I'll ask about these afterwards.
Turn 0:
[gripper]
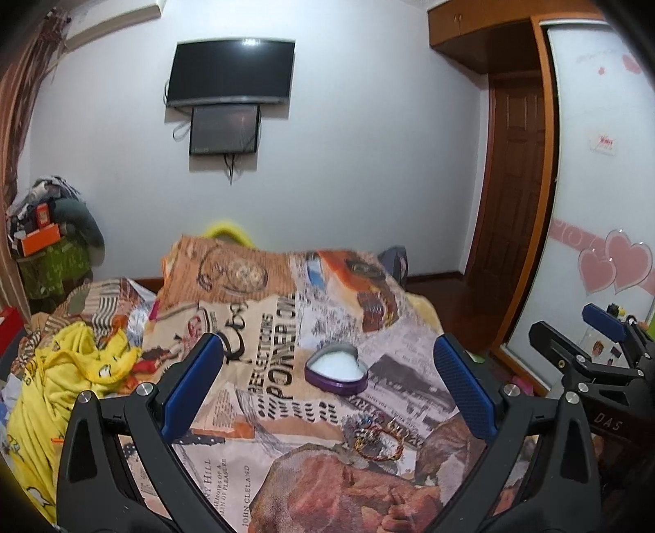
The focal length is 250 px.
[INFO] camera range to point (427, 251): 2.034 m
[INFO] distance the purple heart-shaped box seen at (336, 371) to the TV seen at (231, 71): 1.509 m
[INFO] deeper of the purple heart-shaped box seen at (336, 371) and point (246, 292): point (246, 292)
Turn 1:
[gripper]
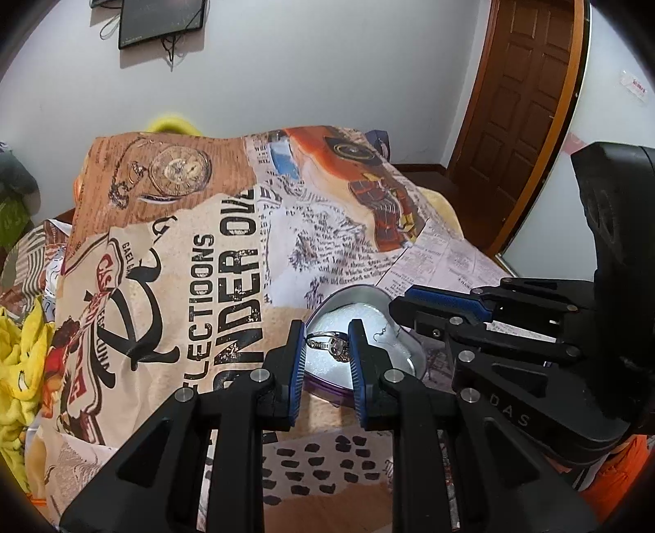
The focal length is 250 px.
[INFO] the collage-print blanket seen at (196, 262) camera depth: 0.226 m
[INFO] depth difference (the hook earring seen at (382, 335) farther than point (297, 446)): 0.056 m
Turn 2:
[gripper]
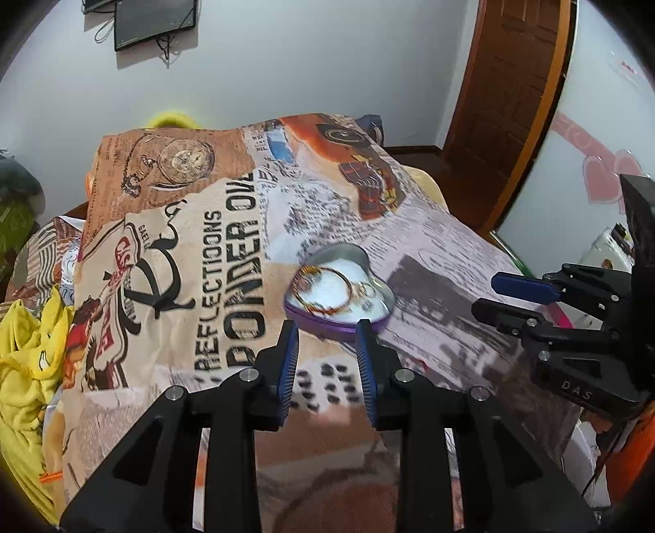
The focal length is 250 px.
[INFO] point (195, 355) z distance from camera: 0.183 m
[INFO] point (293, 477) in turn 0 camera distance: 0.194 m
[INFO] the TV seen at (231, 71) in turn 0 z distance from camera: 1.024 m
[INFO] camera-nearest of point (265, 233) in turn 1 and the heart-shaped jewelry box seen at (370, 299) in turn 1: the heart-shaped jewelry box seen at (370, 299) in turn 1
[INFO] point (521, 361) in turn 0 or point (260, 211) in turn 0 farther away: point (260, 211) in turn 0
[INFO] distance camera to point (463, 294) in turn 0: 1.975 m
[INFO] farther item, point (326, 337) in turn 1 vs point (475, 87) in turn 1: point (475, 87) in turn 1
